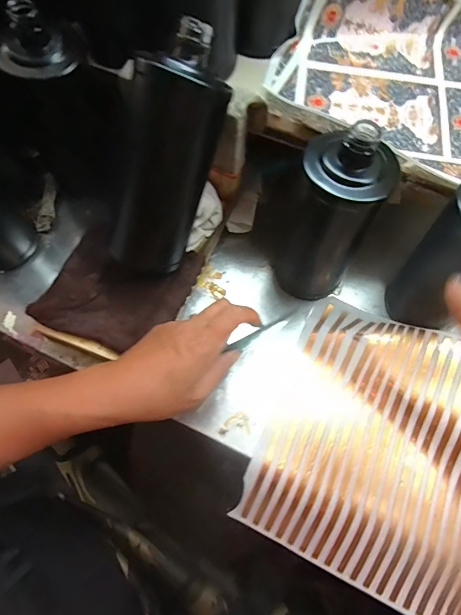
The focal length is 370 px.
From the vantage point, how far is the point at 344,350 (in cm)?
39.6

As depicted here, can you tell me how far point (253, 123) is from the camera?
34.7 centimetres

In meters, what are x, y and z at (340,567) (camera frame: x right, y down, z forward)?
(0.102, 0.242, 0.344)

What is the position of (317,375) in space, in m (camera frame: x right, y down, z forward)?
(0.092, 0.072, 0.394)

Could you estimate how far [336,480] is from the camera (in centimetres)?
35.5

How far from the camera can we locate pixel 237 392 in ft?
1.247

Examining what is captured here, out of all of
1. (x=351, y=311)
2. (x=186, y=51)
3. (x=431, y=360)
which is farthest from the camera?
(x=351, y=311)

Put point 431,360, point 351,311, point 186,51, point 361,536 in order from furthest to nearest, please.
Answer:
point 351,311 → point 431,360 → point 361,536 → point 186,51

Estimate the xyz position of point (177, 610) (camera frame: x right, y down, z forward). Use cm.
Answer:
(-5.8, 33.0, 40.2)

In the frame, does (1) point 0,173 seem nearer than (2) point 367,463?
No

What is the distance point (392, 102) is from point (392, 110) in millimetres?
11

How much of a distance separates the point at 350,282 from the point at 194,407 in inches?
9.32

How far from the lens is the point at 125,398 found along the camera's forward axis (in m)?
0.283

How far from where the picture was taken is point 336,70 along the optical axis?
383 millimetres

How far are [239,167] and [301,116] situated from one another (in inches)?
3.41

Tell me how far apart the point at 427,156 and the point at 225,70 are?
0.213 metres

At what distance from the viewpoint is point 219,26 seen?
1.100 feet

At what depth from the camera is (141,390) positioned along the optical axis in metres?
0.285

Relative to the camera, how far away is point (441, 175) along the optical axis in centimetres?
33.0

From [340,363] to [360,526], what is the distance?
0.500 ft

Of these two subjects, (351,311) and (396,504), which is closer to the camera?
(396,504)

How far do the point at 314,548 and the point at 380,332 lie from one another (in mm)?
222

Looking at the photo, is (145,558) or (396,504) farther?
(145,558)
